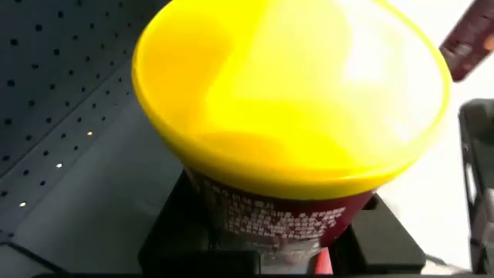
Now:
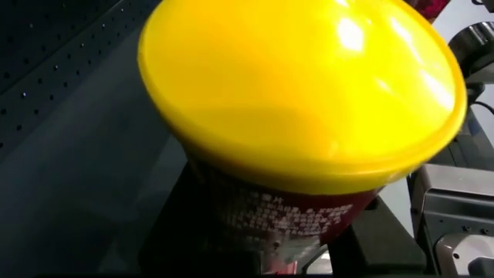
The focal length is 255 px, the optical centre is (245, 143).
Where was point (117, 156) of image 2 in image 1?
[166, 166]
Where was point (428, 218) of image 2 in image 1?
[491, 255]
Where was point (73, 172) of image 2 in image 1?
[129, 178]
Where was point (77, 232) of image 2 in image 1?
[130, 234]
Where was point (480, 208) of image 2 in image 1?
out of view
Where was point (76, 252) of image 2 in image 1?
[128, 252]
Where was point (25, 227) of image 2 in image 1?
[91, 224]
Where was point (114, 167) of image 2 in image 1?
[163, 176]
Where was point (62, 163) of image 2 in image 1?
[121, 168]
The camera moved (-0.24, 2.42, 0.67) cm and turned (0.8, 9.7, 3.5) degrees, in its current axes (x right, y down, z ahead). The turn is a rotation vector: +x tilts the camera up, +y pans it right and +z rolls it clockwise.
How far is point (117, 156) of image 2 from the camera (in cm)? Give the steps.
Match in image 1: (166, 166)
Lens distortion: small
Corrected for the turn = (166, 166) rotated by (-0.8, -9.7, -3.5) degrees = (117, 178)
Disparity in y = 178 − 156 = 22 px
Pixels from centre = 178 − 143 = 35 px
Depth = (focal length × move down − pixels from centre × move ahead) / disparity = (255 × 2.42 − 35 × 0.67) / 22 = (617.1 − 23.45) / 22 = 593.65 / 22 = 27.0 cm
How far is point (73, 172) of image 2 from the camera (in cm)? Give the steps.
Match in image 1: (129, 178)
Lens distortion: small
Corrected for the turn = (129, 178) rotated by (-0.8, -9.7, -3.5) degrees = (74, 194)
Disparity in y = 194 − 172 = 22 px
Pixels from centre = 194 − 143 = 51 px
Depth = (focal length × move down − pixels from centre × move ahead) / disparity = (255 × 2.42 − 51 × 0.67) / 22 = (617.1 − 34.17) / 22 = 582.93 / 22 = 26.5 cm
